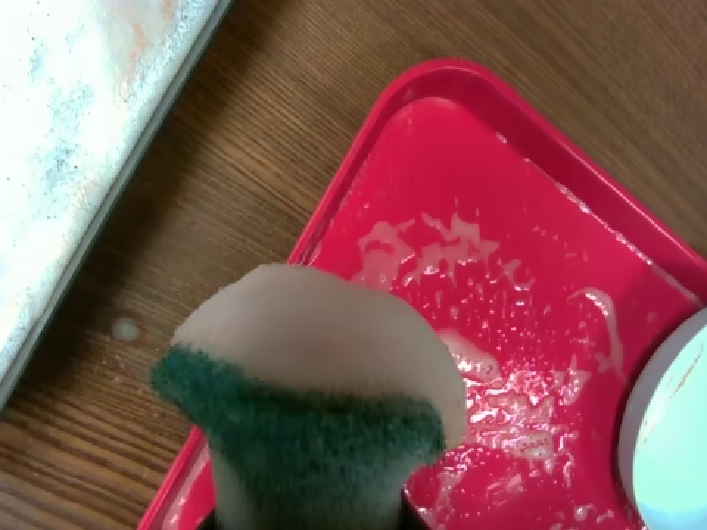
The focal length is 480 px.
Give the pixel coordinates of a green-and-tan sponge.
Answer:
(311, 390)

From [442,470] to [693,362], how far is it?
0.18m

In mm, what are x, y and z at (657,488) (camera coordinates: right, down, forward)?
(204, 150, 333)

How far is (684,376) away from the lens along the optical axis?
0.32 meters

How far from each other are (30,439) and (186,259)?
0.10 meters

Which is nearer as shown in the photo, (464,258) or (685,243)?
(464,258)

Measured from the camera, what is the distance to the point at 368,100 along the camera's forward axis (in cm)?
22.9

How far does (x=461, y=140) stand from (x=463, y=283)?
74 mm

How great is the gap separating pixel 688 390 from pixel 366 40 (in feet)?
0.98

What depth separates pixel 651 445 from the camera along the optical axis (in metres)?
0.32

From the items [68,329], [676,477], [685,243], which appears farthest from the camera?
[676,477]

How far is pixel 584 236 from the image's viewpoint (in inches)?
11.21

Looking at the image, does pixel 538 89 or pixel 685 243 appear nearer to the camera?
pixel 538 89

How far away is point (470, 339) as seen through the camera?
263mm

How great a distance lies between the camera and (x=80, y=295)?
0.19m

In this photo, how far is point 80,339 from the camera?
0.630 feet

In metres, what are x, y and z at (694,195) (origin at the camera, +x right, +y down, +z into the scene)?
(0.219, -0.045, 0.322)

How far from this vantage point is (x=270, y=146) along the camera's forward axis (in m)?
0.21
